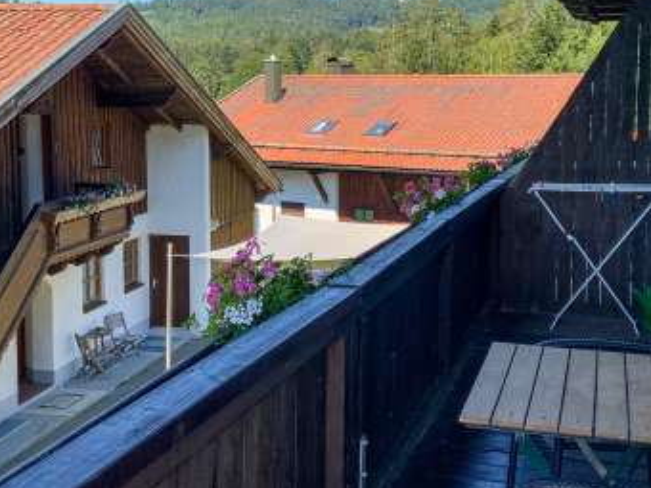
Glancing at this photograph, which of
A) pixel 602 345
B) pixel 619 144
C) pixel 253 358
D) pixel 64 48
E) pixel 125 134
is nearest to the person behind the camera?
pixel 253 358

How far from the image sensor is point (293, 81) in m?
26.3

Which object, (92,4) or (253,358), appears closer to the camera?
(253,358)

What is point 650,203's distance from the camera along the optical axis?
570 centimetres

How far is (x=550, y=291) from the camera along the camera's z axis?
6.00 m

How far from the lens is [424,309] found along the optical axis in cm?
404

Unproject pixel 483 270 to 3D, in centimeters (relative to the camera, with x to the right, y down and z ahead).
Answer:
(101, 17, 577)

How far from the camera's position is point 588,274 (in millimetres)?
5905

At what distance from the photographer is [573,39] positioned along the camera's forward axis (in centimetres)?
3788

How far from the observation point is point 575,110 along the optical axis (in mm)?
5833

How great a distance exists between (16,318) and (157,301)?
18.6ft

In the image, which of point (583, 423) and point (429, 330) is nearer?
point (583, 423)

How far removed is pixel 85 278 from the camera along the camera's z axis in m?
15.3

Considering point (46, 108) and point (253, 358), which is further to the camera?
point (46, 108)

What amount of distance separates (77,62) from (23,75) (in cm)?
91

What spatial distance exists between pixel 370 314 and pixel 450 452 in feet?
2.95

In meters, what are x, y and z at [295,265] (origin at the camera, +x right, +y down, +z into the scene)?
(-0.10, 0.07, 3.21)

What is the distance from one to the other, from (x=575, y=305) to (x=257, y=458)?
421 cm

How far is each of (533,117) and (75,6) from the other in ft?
40.5

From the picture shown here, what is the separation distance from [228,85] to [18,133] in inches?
2121

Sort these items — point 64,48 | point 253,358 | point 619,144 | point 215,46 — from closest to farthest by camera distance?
point 253,358, point 619,144, point 64,48, point 215,46

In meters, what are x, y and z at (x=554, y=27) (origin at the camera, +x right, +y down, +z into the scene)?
(10.49, -9.92, 40.89)

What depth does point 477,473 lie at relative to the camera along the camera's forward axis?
3.47 m
